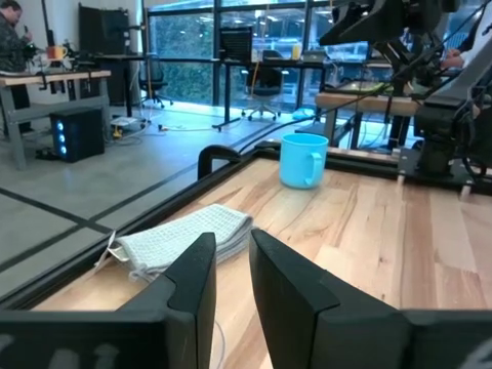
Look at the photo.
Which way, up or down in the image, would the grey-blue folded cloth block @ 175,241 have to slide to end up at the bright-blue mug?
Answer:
up
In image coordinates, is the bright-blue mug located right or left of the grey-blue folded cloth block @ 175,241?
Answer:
right
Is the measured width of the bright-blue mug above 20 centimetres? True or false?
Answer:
false
